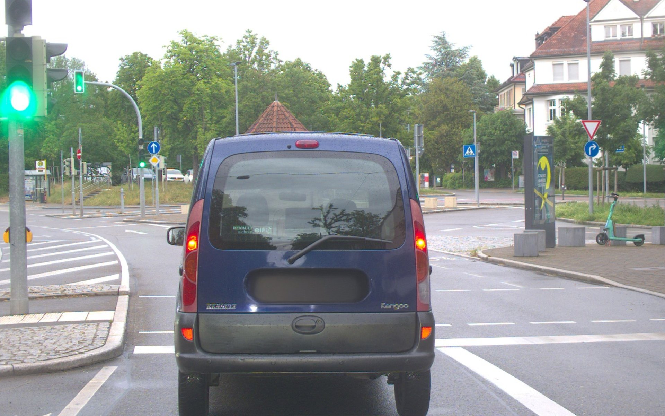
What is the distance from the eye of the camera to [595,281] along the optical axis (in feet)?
59.9

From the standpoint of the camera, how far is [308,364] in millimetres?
6990

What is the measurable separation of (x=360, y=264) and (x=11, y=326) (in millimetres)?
7049

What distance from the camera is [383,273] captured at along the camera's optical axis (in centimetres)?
707

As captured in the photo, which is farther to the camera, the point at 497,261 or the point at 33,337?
the point at 497,261

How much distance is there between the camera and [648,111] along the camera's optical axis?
40017mm

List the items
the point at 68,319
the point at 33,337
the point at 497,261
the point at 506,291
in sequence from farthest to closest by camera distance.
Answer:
the point at 497,261 > the point at 506,291 > the point at 68,319 > the point at 33,337

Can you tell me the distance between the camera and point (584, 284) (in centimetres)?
1777

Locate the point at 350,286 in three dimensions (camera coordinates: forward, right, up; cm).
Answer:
(706, 12, -49)

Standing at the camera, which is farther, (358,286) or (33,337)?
(33,337)

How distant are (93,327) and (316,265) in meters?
5.38

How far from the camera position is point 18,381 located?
936 centimetres

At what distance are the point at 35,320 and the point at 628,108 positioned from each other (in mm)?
37499

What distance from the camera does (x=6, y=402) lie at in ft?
27.8

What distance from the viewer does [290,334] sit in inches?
277

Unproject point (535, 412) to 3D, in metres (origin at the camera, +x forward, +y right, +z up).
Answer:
(7.94, 1.37, -1.38)

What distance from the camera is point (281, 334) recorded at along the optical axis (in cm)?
703

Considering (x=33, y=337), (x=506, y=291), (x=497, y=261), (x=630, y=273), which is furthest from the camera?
(x=497, y=261)

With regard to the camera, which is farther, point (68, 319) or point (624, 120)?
point (624, 120)

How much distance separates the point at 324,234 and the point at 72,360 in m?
3.70

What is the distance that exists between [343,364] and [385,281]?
0.56 meters

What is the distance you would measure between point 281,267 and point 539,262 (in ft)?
49.6

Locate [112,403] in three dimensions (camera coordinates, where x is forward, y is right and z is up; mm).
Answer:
(8282, -1523, -1381)
